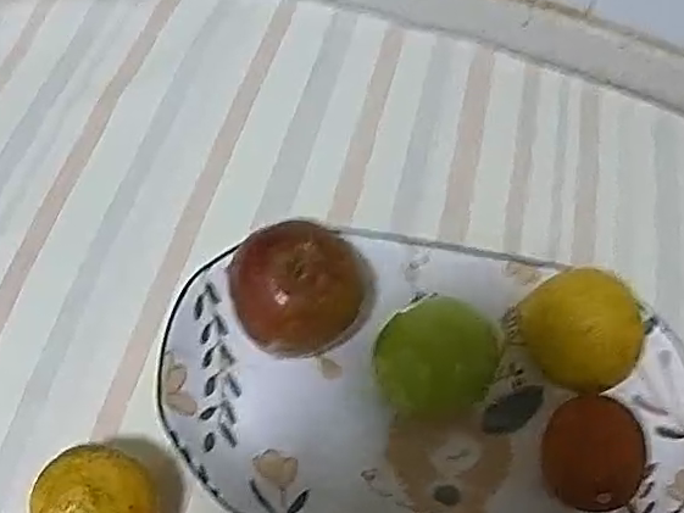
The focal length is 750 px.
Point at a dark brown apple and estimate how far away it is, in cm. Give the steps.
Pixel: (295, 275)
Endpoints: (235, 312), (362, 262)
Span in pixels = sqrt((362 - 235)^2 + (312 - 262)^2) = 136 px
Physical span ≈ 6.2 cm
Depth = focal length * physical span / span in pixels = 750 * 6.2 / 136 = 34.2 cm
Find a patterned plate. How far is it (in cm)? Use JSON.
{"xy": [295, 446], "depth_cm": 35.6}
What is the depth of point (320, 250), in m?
0.334
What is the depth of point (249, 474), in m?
0.343
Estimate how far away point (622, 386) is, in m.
0.376
